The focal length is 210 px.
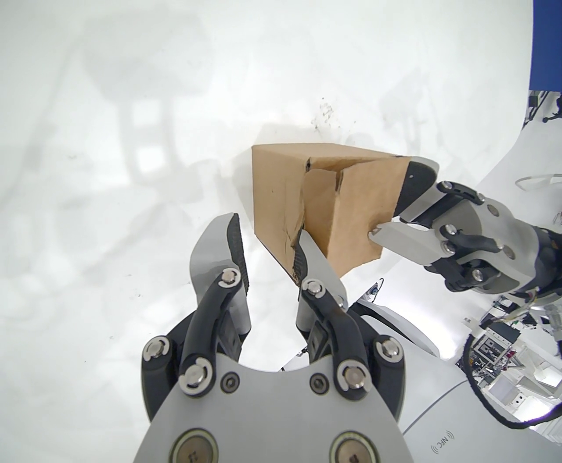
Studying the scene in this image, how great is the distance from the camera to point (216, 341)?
0.069 metres

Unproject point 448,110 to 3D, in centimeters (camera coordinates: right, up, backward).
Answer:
(21.6, 15.7, -24.3)

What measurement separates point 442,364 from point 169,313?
18.33 inches

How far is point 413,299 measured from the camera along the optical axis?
249.7 cm

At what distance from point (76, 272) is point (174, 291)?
76 mm

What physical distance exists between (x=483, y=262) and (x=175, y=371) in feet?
0.608

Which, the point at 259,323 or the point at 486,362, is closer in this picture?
the point at 259,323

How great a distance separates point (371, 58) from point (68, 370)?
15.63 inches

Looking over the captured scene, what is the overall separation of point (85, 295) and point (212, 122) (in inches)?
6.63

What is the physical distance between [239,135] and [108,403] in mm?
320

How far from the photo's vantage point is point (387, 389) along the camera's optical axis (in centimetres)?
6.1

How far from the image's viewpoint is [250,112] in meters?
0.152

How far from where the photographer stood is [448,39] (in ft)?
0.645

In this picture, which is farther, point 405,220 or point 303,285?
point 405,220

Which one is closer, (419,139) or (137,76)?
(137,76)

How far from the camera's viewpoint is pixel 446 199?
0.514 ft

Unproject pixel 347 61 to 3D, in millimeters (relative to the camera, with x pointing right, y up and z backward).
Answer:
(60, 144, -164)

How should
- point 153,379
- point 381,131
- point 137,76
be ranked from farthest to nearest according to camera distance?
1. point 381,131
2. point 137,76
3. point 153,379

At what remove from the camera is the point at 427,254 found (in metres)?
0.135

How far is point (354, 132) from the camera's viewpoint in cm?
19.9

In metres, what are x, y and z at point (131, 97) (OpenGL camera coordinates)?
(-0.083, 0.082, -0.117)

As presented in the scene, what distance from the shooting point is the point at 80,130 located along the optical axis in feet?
0.372

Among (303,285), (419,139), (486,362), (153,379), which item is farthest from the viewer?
(486,362)
